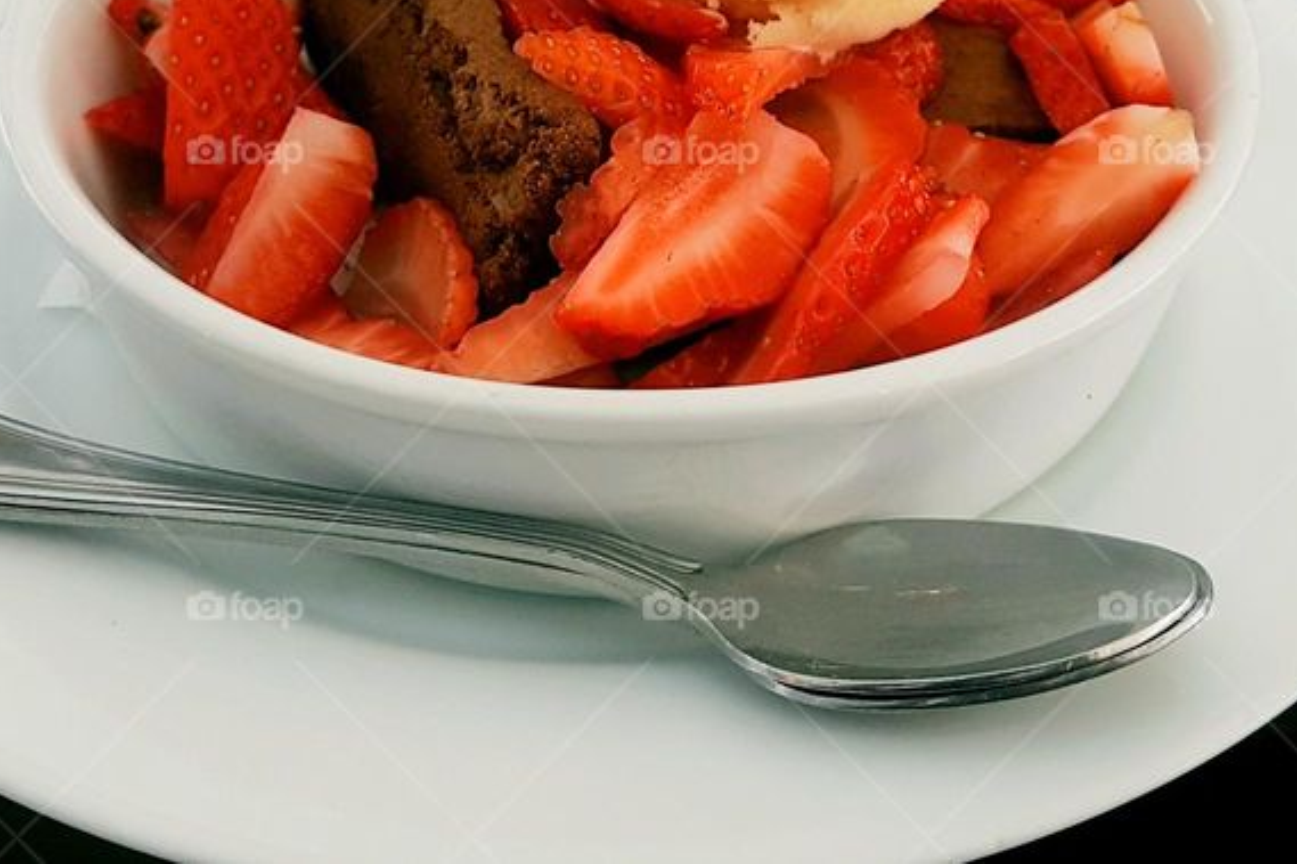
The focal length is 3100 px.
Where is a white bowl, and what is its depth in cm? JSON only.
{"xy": [570, 429], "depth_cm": 32.9}
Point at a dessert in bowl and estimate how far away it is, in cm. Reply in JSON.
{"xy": [716, 23], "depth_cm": 38.9}
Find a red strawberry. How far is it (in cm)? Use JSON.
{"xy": [703, 235], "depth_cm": 35.6}
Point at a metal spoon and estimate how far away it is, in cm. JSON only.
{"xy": [748, 607], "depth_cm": 33.2}
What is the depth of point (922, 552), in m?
0.339
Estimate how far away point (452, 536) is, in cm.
33.6
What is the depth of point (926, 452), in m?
0.344
